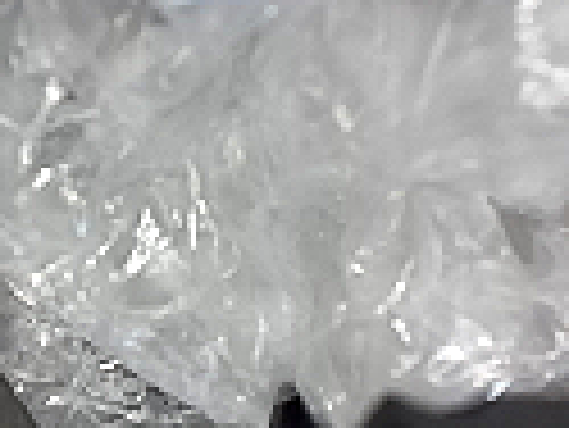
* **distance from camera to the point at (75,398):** 0.17m
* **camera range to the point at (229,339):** 0.14m
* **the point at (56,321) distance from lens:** 0.15m
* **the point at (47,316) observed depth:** 0.15m
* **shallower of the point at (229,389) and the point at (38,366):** The point at (229,389)
